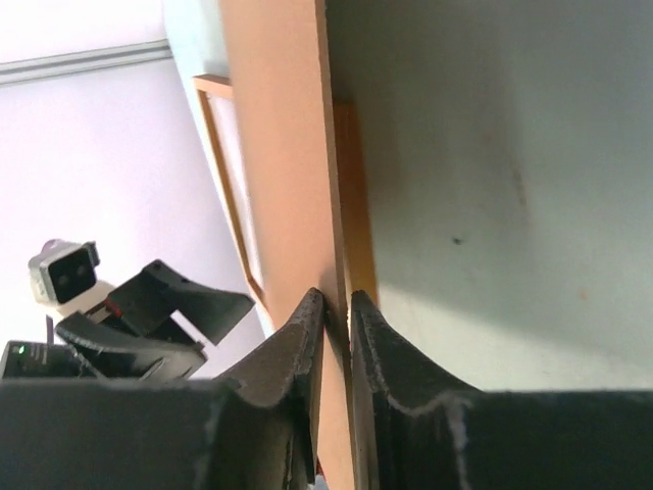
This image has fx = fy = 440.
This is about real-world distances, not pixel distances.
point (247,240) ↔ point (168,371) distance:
35.6 centimetres.
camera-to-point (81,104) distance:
88.0 centimetres.
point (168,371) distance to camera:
33.4 centimetres.
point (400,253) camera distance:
25.2 centimetres.
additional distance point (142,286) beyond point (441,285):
18.9 centimetres.
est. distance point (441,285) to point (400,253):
3.7 centimetres.
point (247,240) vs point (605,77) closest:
Point (605,77).
